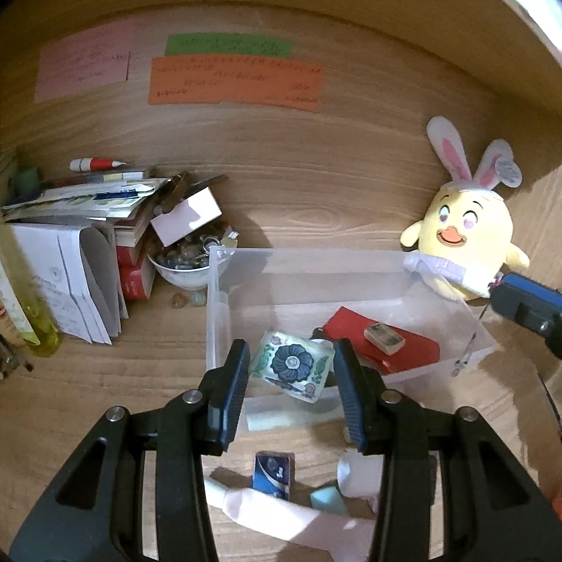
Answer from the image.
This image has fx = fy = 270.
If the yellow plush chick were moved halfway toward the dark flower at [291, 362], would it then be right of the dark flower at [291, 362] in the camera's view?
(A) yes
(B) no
(A)
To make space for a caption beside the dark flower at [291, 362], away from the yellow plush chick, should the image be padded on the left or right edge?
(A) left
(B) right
(A)
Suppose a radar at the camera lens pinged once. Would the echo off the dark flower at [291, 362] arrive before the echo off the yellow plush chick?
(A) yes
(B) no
(A)
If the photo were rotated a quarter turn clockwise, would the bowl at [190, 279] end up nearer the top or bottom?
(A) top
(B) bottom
(A)
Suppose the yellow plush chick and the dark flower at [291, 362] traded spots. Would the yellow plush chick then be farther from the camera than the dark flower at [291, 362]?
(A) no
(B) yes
(A)
